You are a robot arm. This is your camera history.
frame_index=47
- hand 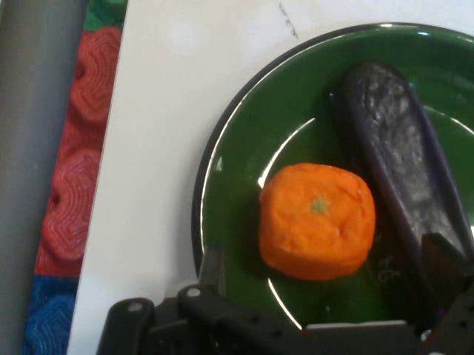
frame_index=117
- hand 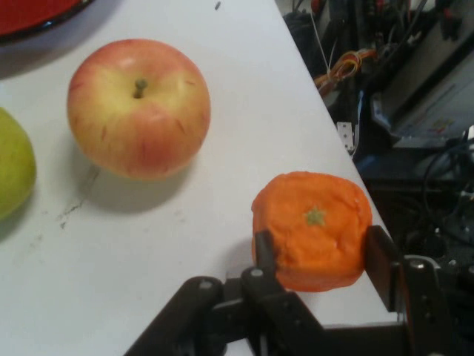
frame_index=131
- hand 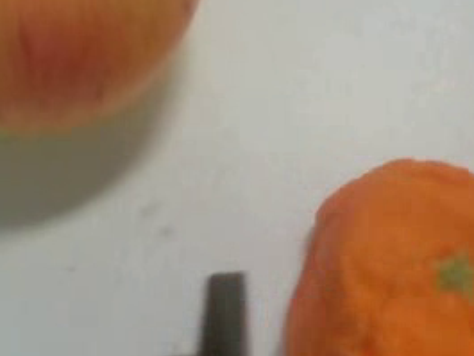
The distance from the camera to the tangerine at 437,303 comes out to 0.203 metres.
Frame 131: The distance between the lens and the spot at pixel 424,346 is 0.202 metres.
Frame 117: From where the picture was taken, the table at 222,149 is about 0.308 metres away.
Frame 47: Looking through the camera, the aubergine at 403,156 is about 0.232 metres away.
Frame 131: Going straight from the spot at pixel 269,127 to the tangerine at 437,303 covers 0.070 metres.
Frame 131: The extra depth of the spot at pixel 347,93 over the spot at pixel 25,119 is 0.061 metres.
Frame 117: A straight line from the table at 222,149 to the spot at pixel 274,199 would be 0.124 metres long.
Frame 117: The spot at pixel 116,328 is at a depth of 0.264 metres.
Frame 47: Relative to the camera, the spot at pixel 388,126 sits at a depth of 0.237 metres.
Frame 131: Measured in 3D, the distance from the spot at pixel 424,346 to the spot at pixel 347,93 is 0.077 metres.
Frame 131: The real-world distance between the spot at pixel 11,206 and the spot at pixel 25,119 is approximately 0.056 metres.
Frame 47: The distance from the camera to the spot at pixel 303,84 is 0.263 metres.
